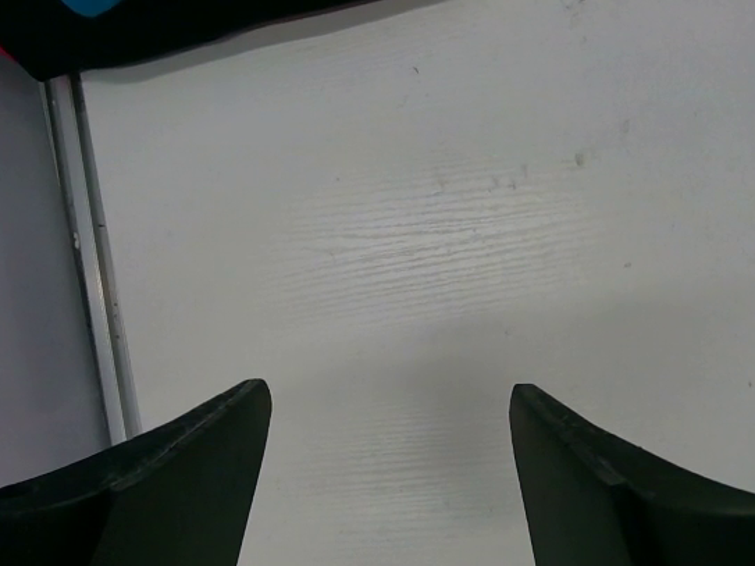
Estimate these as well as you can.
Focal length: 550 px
Which direction, left or right, aligns the end effector with the metal rail seen at [88, 269]? -> Left, judging by the image.
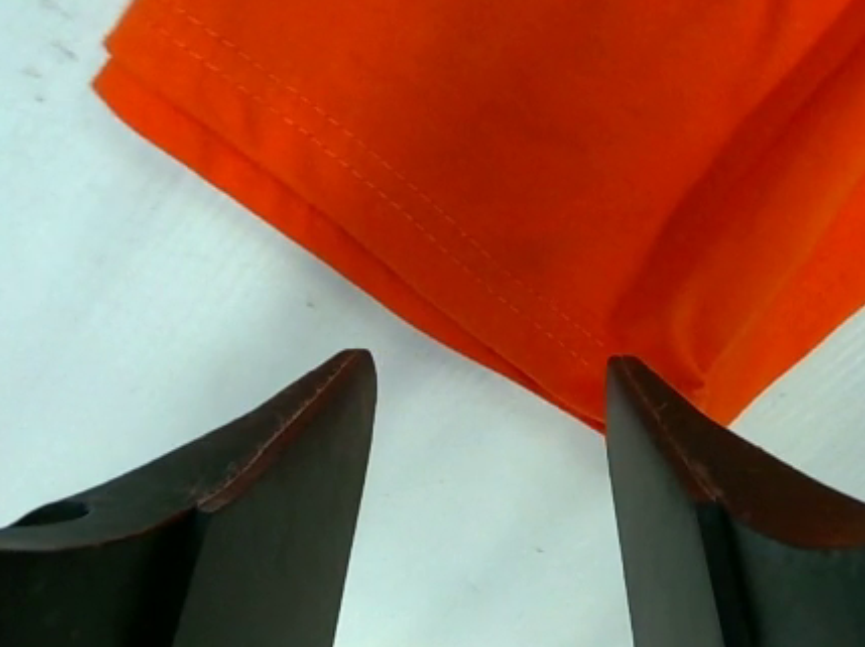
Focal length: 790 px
Which direction, left or right, aligns the end effector with the stitched hem seen at [388, 188]? -> Left, judging by the image.
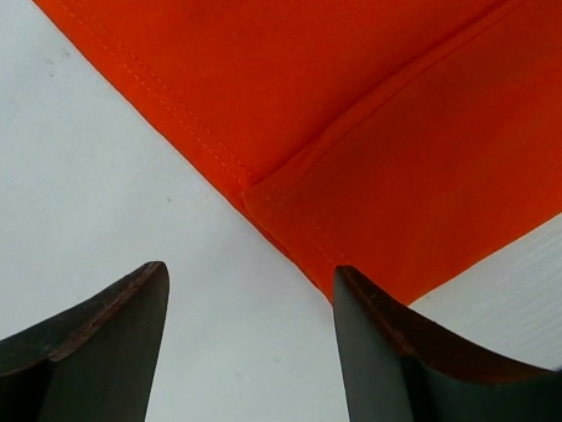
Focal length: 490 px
Which direction, left or right, aligns the end effector with the orange shirt seen at [371, 76]? -> Right, judging by the image.
